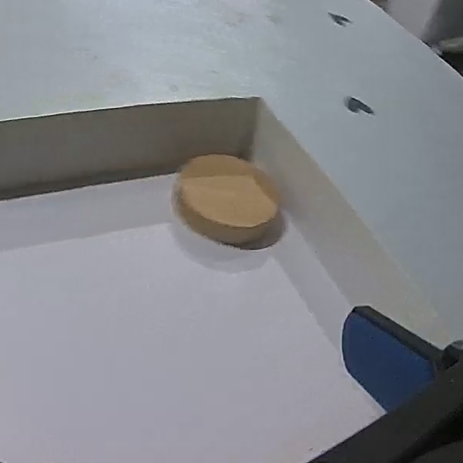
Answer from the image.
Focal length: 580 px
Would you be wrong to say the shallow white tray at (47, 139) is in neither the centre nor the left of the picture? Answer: yes
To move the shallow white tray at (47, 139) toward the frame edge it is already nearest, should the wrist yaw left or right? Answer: right
